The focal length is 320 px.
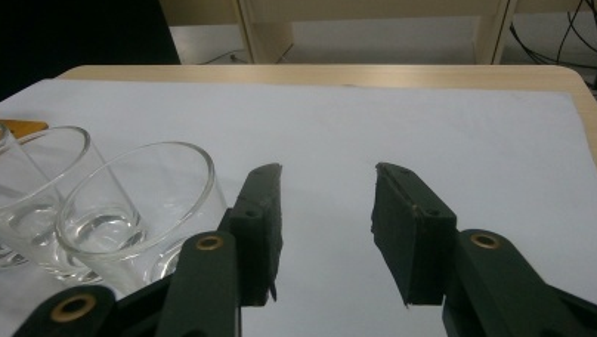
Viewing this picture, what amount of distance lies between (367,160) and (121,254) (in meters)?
0.20

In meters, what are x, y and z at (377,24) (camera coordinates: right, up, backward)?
(0.571, 1.041, -2.309)

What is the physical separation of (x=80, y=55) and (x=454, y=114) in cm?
147.5

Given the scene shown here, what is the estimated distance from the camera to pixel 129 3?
133.1 cm

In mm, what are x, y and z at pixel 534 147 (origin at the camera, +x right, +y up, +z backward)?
(187, 17, -252)

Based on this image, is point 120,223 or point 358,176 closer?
point 120,223

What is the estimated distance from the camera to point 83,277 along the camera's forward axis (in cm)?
21.2

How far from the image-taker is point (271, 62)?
1.99m

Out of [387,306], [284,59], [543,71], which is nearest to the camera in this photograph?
[387,306]

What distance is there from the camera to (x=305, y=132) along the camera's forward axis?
31.1 cm

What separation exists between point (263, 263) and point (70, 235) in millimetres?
114

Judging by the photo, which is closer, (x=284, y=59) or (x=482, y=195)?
(x=482, y=195)

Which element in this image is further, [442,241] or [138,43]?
[138,43]

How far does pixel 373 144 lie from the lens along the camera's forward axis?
0.28 metres

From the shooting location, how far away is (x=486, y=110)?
11.64 inches

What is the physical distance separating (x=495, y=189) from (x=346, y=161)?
0.11 m

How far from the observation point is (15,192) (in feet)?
0.68

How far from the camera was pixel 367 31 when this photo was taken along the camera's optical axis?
88.60 inches

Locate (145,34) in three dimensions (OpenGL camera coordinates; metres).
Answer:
(-0.680, 0.595, -1.422)

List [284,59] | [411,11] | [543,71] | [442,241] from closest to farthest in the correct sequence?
[442,241] → [543,71] → [411,11] → [284,59]

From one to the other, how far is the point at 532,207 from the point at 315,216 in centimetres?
14.5

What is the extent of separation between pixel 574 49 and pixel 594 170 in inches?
76.08

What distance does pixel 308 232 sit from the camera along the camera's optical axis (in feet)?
0.73
